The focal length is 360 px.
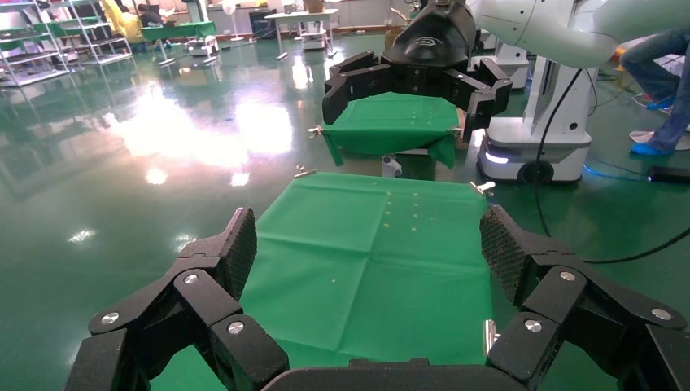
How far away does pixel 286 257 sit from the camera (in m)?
0.835

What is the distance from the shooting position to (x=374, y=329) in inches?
26.42

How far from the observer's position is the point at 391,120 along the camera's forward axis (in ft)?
5.234

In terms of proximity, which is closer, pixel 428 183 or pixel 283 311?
pixel 283 311

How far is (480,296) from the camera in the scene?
73.3 centimetres

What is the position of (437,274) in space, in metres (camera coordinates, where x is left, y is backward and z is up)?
(-0.204, -0.791, -0.166)

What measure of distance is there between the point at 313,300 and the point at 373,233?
25.8 cm

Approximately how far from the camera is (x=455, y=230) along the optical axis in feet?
3.024

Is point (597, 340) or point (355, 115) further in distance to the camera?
point (355, 115)

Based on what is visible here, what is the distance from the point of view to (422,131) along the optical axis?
1.520 metres

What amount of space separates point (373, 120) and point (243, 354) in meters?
1.585

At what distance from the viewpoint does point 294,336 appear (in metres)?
0.659

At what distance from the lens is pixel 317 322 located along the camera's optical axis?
682 millimetres

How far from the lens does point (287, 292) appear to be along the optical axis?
746mm

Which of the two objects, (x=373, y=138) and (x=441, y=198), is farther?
(x=373, y=138)

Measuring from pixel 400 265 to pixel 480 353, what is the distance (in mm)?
248

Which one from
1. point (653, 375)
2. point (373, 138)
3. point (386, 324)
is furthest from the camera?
point (373, 138)

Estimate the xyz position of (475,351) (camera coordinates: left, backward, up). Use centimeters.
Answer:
(-23.2, -63.0, -27.1)

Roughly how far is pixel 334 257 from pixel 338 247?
3.6cm

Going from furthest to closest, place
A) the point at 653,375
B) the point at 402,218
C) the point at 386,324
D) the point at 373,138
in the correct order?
the point at 373,138
the point at 402,218
the point at 386,324
the point at 653,375

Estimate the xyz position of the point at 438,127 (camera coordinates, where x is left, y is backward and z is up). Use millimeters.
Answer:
(-405, -1541, 315)

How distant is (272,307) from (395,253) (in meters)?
0.311

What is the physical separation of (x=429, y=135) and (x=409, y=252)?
81.1 cm
